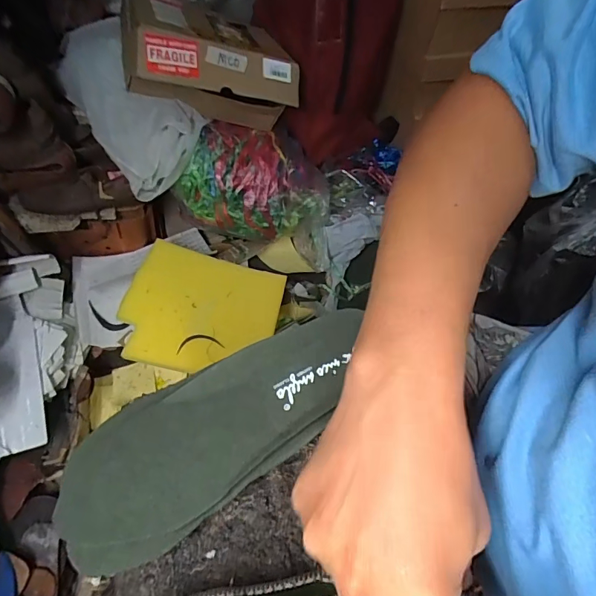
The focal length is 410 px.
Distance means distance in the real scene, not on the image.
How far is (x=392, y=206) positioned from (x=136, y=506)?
26.8cm

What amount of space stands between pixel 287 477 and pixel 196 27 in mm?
683

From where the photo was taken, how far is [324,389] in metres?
0.318

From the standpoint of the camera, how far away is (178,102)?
68.7cm

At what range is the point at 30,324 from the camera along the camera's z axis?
2.277 feet

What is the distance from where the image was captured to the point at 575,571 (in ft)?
0.639

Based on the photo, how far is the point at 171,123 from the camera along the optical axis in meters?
0.697

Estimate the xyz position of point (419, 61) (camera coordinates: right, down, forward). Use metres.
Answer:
(0.215, -0.418, 0.732)

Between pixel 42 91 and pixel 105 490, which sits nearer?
pixel 105 490

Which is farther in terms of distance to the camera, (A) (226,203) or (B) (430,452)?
(A) (226,203)

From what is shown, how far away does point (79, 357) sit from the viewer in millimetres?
736

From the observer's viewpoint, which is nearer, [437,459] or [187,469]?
[437,459]

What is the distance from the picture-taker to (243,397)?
32.1 cm

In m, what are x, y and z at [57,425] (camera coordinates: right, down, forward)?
(-0.403, 0.214, 0.695)

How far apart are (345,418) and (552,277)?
687 mm

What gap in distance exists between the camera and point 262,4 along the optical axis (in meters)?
0.850

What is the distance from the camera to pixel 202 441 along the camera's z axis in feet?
1.005

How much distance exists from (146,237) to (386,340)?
77.3 centimetres

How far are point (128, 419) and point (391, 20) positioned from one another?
0.753 meters

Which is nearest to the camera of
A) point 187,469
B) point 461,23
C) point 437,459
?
point 437,459

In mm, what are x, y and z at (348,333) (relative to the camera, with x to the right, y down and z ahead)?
(42, 29, 342)

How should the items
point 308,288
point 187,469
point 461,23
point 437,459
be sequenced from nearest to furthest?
point 437,459, point 187,469, point 461,23, point 308,288

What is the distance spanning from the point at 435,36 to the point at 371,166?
0.273m
